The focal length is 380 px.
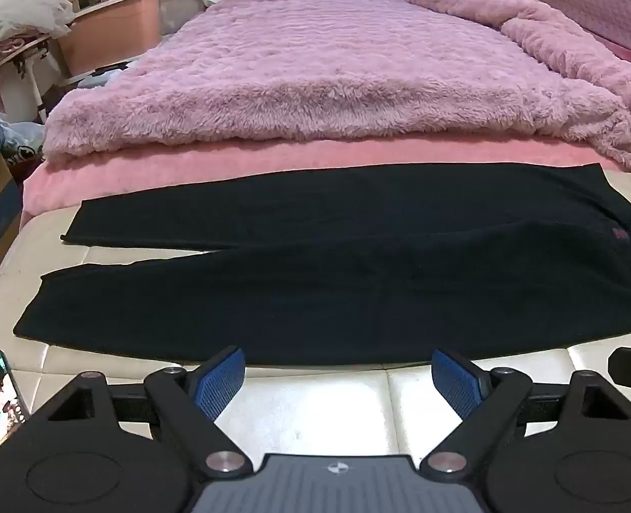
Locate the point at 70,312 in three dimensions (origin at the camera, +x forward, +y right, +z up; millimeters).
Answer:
(393, -309, -69)

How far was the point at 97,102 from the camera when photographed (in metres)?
0.551

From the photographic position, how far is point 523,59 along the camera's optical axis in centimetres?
87.4

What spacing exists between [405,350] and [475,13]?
154.8 centimetres

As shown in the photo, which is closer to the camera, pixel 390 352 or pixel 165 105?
pixel 390 352

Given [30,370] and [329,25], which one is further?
[329,25]

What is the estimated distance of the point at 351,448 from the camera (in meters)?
0.280

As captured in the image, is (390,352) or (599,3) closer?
(390,352)

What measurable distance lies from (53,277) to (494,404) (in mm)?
550

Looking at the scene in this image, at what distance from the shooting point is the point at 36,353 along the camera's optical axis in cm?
35.5

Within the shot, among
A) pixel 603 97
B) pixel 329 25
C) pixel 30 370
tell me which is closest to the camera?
pixel 30 370

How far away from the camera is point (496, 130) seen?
60.5cm

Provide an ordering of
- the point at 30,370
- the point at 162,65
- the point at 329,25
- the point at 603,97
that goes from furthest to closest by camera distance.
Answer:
the point at 329,25
the point at 162,65
the point at 603,97
the point at 30,370

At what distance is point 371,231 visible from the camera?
0.453 meters

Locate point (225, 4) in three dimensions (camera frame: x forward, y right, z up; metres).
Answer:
(1.606, -0.497, 1.316)

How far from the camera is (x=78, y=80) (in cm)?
139.8

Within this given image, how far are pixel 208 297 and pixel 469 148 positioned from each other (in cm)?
48.8

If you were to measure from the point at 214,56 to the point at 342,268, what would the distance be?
2.552ft

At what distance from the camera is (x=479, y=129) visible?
60.1 cm

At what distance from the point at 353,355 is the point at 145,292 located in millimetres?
250

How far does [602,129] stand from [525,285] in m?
0.503

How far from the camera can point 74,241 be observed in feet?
1.609

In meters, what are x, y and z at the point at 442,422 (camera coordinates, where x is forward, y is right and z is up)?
(0.289, 0.109, -0.145)
